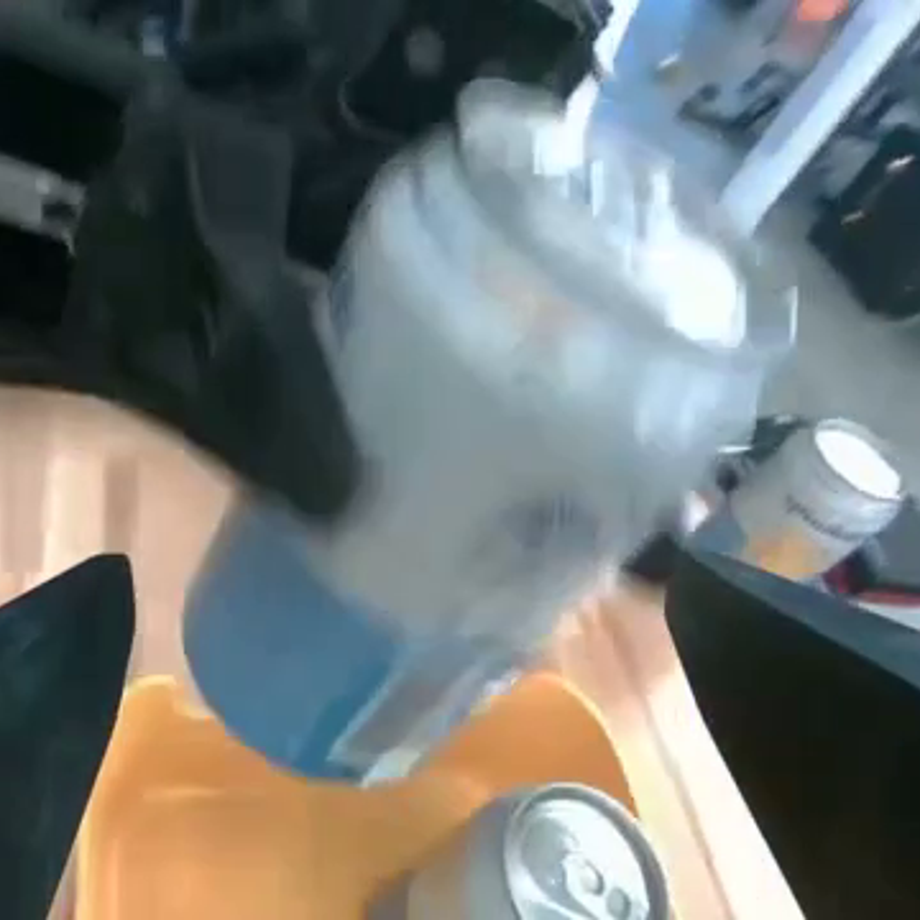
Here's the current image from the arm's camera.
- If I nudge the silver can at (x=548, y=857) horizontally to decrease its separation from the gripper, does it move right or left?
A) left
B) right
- A)
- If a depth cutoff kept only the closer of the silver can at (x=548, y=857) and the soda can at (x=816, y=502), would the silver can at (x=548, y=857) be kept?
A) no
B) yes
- B)
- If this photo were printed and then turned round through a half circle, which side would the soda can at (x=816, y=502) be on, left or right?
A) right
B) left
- B)
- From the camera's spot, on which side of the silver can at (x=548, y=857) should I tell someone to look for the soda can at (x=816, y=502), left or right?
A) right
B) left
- A)
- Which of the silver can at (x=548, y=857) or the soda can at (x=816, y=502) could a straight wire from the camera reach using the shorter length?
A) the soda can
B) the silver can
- B)
